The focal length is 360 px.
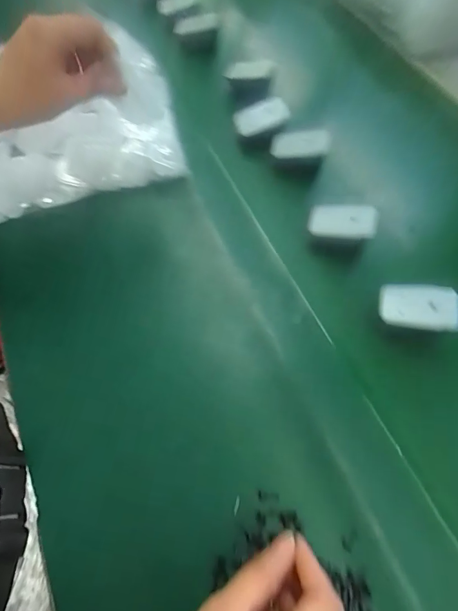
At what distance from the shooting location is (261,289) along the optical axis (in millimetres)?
386

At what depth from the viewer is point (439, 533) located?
0.994 feet

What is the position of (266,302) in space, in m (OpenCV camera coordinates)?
(0.039, -0.003, 0.381)

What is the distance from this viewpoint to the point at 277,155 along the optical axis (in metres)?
0.464

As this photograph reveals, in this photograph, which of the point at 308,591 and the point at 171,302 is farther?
the point at 171,302

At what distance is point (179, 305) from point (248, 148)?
241mm

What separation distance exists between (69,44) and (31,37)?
0.027 meters

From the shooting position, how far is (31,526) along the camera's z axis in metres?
0.282

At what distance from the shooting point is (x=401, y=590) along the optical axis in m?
0.274

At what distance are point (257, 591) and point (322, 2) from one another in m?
0.757

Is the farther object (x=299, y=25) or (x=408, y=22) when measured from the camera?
(x=299, y=25)

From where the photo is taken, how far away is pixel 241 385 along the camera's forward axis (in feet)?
1.151

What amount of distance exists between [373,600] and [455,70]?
0.658 meters

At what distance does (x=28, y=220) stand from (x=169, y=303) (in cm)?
18.7

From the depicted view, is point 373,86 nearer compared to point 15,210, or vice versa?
point 15,210

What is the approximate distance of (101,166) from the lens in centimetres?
42.5

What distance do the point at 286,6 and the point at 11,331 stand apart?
69.2 cm

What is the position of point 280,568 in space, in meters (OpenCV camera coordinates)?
(0.031, 0.157, 0.219)

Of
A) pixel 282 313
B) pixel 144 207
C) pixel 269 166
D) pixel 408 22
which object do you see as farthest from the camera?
pixel 408 22

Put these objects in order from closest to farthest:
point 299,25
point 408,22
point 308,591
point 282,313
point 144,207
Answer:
point 308,591 → point 282,313 → point 144,207 → point 408,22 → point 299,25

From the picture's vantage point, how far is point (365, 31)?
61.5cm

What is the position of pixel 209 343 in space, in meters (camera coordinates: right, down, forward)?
(-0.019, 0.039, 0.368)

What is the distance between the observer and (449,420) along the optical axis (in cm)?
64.9
